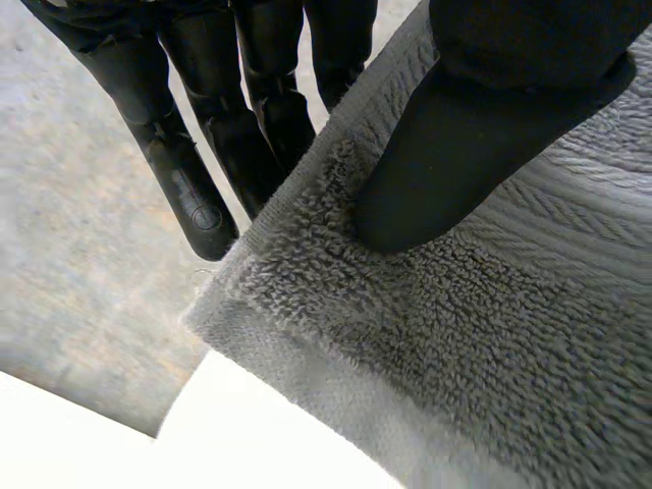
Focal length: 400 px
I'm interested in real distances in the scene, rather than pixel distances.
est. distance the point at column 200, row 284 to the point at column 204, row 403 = 0.156m.
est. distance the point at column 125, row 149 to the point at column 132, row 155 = 0.010m.
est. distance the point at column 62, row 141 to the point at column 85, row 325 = 0.224m.
